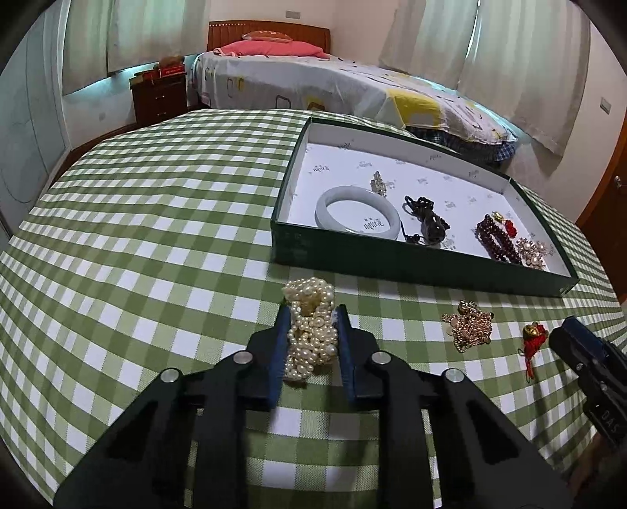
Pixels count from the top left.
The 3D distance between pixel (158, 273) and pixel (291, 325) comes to 9.5 cm.
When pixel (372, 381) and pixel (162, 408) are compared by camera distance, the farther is pixel (372, 381).
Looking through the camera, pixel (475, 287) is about 15.6 cm away.
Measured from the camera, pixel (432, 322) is 13.6 cm away.
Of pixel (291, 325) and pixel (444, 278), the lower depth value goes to pixel (291, 325).
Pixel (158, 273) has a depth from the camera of 13.4 cm.
